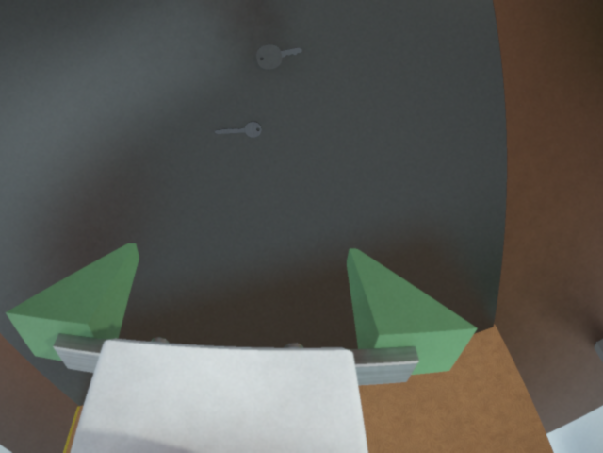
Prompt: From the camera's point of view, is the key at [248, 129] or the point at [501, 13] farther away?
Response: The point at [501, 13].

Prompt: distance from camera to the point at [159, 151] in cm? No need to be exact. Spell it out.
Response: Forty centimetres.

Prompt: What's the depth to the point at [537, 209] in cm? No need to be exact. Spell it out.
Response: One hundred forty centimetres.

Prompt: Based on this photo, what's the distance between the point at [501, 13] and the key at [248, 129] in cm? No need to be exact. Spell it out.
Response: One hundred eight centimetres.

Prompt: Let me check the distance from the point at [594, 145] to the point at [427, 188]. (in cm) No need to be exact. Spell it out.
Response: One hundred forty centimetres.

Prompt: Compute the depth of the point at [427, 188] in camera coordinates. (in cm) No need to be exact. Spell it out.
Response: Forty-five centimetres.

